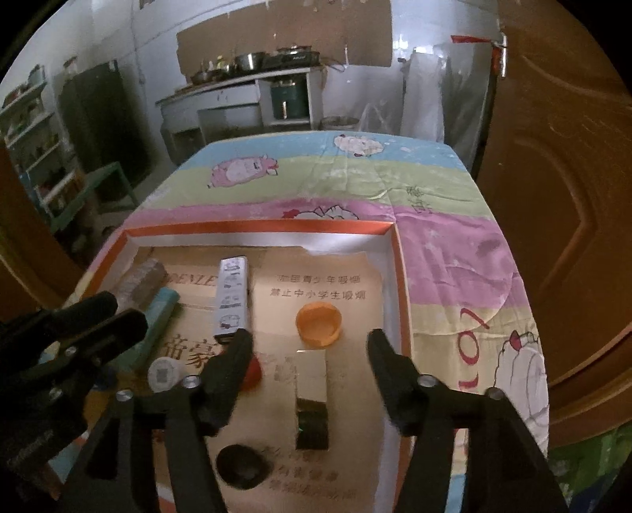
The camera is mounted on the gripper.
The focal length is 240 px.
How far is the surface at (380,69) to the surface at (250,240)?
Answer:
187.8 centimetres
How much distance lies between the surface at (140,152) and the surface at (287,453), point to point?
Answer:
298.2 centimetres
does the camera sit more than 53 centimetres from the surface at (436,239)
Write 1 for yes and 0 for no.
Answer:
0
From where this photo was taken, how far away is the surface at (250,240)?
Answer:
21.8 centimetres
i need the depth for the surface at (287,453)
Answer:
11.5 centimetres
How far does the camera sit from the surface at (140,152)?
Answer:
196.9 centimetres
